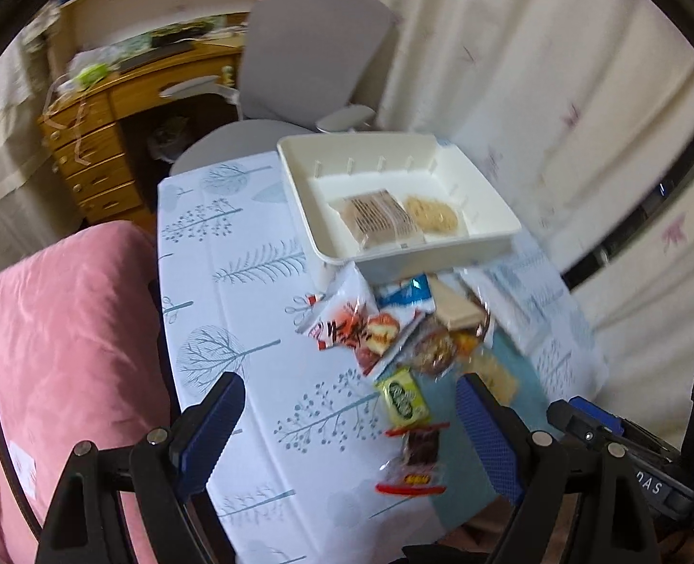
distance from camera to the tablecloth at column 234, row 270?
14.6 inches, roughly.
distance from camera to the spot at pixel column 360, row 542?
8.6 inches, roughly.
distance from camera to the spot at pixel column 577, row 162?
13.8 inches, roughly.
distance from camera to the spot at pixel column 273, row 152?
20.5 inches, roughly.
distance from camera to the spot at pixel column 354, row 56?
25.4 inches, roughly.
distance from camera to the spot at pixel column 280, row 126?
35.3 inches, roughly.
